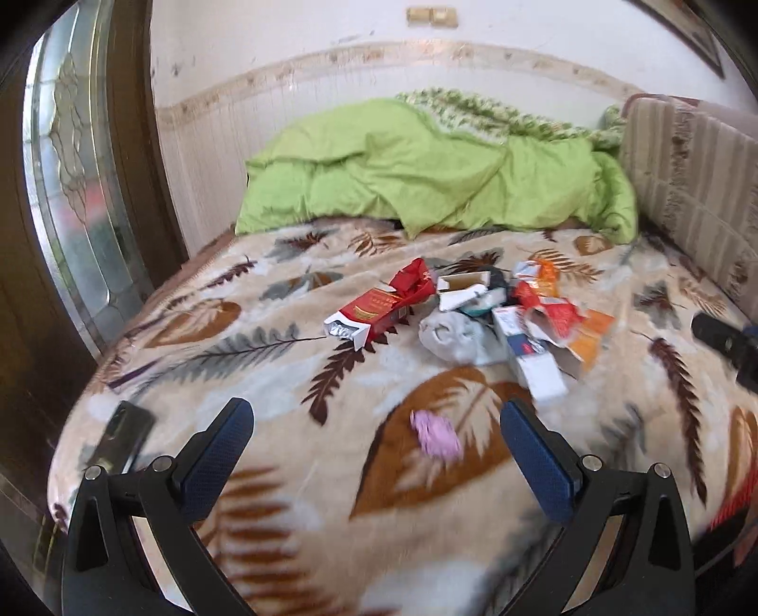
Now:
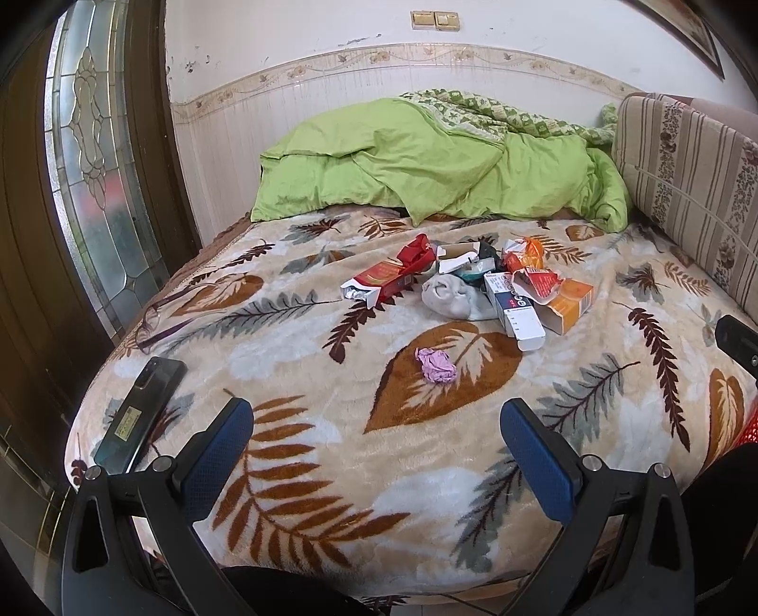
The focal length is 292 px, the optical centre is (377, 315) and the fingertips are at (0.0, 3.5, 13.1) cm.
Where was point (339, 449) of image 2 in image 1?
[320, 537]
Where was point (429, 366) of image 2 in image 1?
[427, 436]
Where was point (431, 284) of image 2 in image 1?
[431, 325]
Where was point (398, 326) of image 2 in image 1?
[390, 374]
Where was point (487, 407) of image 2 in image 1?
[494, 486]
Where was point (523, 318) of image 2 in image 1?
[540, 369]
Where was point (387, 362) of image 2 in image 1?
[377, 427]
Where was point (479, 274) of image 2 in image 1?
[486, 309]
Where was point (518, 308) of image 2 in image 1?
[534, 356]
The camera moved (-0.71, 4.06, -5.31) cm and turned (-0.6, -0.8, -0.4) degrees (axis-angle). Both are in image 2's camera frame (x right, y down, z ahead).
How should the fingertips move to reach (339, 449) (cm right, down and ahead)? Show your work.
In image 1: (320, 537)
Lens distortion: too large to triangulate
Estimated depth ≈ 19.9 cm
Right of the camera ≈ -2.8 cm
Down from the camera ≈ 9.9 cm
Offset = (right, down, depth) − fingertips = (-2.8, 9.9, 19.9) − (0.0, 3.5, 13.1) = (-2.8, 6.4, 6.8) cm
If I closed now, would that point be between the fingertips? no
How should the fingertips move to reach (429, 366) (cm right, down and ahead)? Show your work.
In image 1: (427, 436)
Lens distortion: too large to triangulate
Estimated depth ≈ 24.3 cm
Right of the camera = (x − centre x) × depth ÷ focal length = (429 − 377) × 24.3 ÷ 292 = 4.3 cm
Down from the camera = (y − centre y) × depth ÷ focal length = (366 − 315) × 24.3 ÷ 292 = 4.2 cm
Offset = (right, down, depth) − fingertips = (4.3, 4.2, 24.3) − (0.0, 3.5, 13.1) = (4.3, 0.7, 11.2) cm
If I closed now, would that point be between the fingertips? no
